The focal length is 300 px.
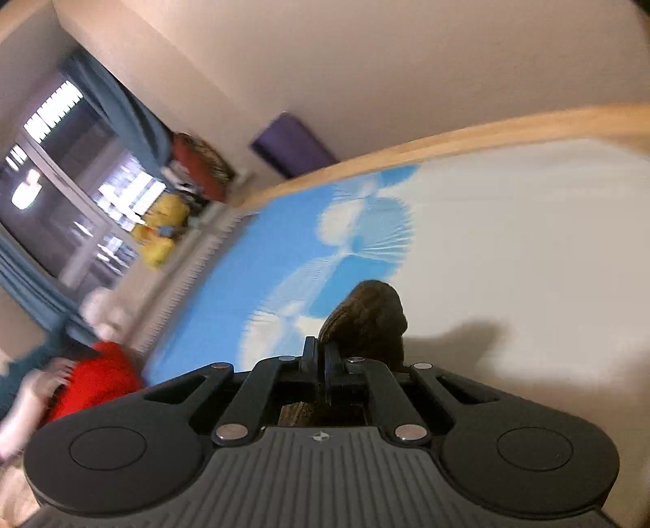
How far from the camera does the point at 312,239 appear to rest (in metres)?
0.641

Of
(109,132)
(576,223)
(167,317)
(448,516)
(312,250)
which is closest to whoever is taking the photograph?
(448,516)

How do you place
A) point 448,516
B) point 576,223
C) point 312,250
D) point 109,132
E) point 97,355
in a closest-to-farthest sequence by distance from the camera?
point 448,516 < point 576,223 < point 312,250 < point 97,355 < point 109,132

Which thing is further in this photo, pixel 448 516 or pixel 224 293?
pixel 224 293

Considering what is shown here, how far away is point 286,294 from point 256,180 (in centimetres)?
89.3

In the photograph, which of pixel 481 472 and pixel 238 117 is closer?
pixel 481 472

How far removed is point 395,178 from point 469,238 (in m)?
0.250

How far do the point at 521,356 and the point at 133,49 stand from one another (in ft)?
5.591

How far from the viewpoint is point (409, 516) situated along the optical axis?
3.4 cm

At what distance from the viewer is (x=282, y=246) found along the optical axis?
0.735 metres

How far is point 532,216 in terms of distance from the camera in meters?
0.269

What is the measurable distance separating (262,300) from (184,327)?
45.8 cm

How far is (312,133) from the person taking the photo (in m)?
1.102

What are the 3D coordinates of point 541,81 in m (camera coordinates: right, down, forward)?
(0.506, -0.452, 0.463)

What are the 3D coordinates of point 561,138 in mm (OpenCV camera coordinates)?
(313, -180, 280)

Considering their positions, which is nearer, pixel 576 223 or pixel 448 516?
pixel 448 516

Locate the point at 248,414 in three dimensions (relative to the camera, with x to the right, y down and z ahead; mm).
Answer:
(-17, 31, 62)

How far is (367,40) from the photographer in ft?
2.139

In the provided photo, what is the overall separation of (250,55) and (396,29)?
0.572 m

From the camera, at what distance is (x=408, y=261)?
1.278ft

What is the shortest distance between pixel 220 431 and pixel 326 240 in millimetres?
552

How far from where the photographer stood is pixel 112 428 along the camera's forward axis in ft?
0.158

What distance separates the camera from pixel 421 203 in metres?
0.439
